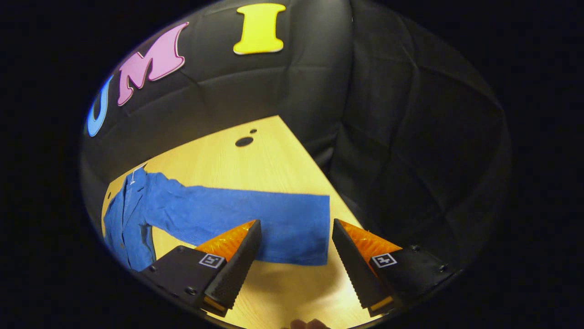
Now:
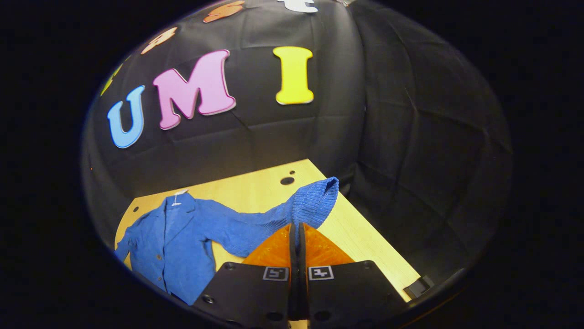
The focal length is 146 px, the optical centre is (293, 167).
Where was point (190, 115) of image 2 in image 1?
[140, 85]
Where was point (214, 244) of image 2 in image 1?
[155, 229]
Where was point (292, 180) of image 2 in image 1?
[250, 140]
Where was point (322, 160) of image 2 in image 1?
[295, 116]
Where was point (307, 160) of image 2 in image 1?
[276, 116]
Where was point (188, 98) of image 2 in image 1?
[141, 70]
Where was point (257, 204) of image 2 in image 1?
[203, 172]
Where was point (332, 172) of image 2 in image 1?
[308, 131]
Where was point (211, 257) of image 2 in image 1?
[150, 245]
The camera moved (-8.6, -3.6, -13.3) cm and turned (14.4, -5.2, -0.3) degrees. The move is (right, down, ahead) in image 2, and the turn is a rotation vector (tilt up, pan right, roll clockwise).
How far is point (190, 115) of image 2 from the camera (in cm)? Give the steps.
In image 1: (140, 85)
Lens distortion: too large to triangulate
Depth by eye: about 44.9 cm
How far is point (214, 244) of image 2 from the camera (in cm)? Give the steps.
In image 1: (155, 229)
Lens distortion: too large to triangulate
Depth by eye: about 29.5 cm
